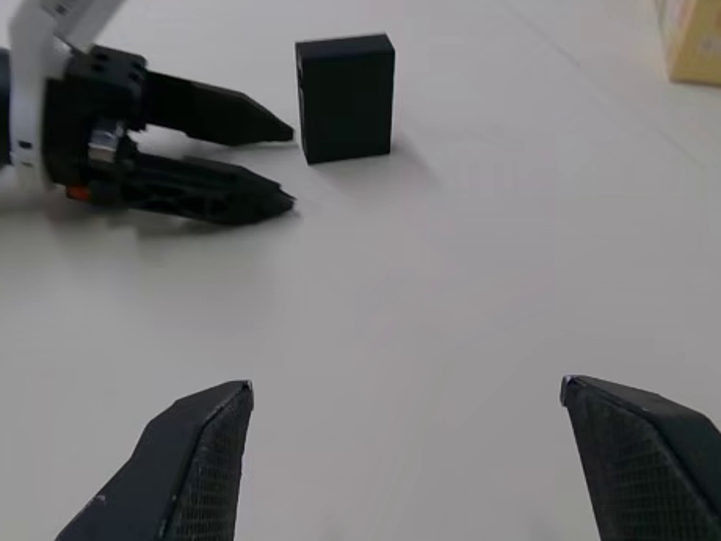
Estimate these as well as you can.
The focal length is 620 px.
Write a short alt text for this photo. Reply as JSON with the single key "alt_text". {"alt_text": "A wrist camera's view of a pale tabletop, with a second gripper reaching in beside a small dark block."}
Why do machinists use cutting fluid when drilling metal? It cools and lubricates the drill bit so that it cuts cleanly and lasts longer.
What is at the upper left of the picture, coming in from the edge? Another robot gripper
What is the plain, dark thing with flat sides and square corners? A small box or block
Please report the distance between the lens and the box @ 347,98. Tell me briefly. The box @ 347,98 sits about 30.7 cm away.
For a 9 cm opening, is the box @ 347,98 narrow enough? yes
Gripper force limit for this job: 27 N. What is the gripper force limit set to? 27 N
